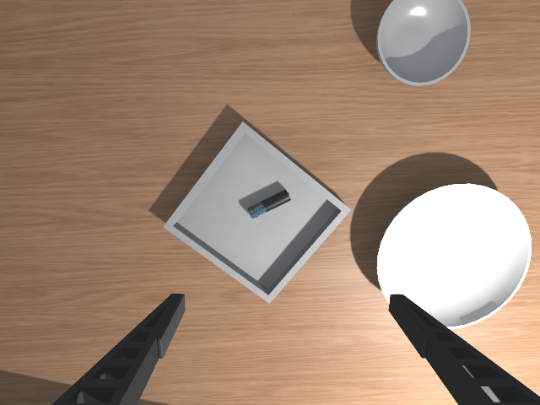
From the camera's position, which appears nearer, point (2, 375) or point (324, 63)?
point (324, 63)

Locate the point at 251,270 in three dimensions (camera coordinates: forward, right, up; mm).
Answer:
(369, -24, -84)

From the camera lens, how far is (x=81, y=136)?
337 mm

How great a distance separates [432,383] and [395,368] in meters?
0.059

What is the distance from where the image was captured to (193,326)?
0.387 m

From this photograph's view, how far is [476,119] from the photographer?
0.339 m

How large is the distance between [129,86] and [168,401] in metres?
0.409

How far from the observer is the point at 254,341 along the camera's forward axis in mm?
392

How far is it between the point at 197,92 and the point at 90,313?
307 mm

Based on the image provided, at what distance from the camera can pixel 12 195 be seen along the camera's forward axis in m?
0.349

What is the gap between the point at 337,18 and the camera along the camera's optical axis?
0.316 metres

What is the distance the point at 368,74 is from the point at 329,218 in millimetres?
167

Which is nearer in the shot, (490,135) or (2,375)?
(490,135)

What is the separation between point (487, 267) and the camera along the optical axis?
1.195ft

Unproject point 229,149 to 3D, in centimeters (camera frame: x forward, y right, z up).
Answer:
(32.3, -4.4, 5.7)

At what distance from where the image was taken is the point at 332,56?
324 mm
